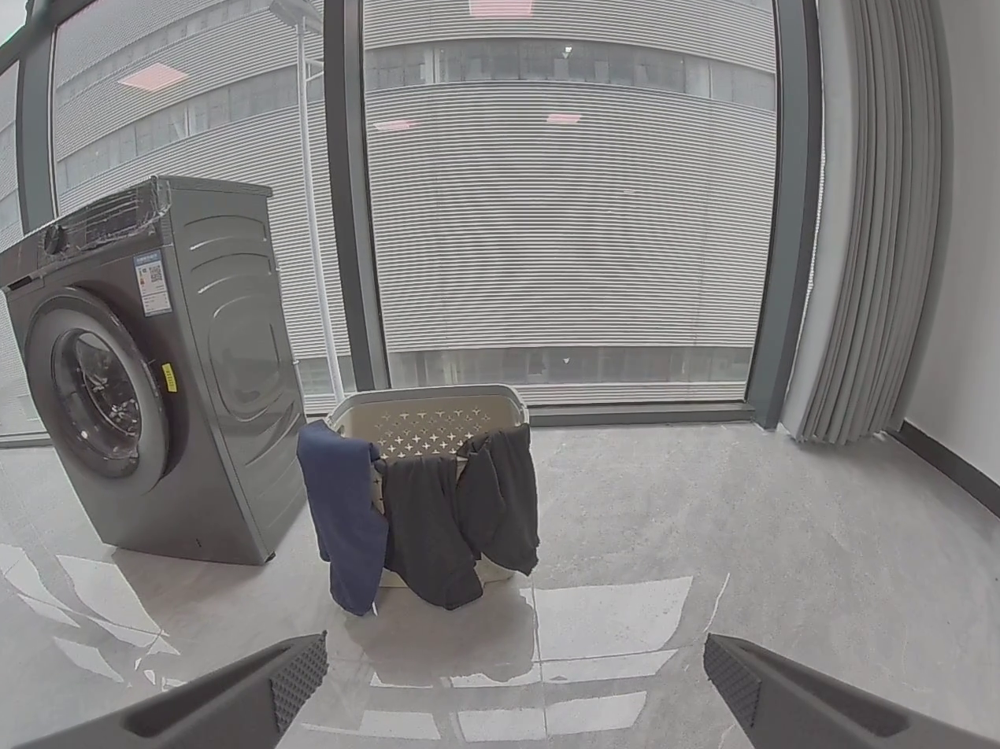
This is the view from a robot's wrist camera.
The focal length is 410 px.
What's the minimum gripper opening that fits around the black garment seen at 496,491, in inches? around 5.3 inches
What depth does the camera see the basket at, in inches? around 34.9 inches
Work out how far the black garment seen at 496,491 is from the camera's viewpoint. Report lengths in inches. around 25.0 inches
I'd like the distance from the camera to the blue garment seen at 338,466. Report lengths in inches. around 24.5 inches
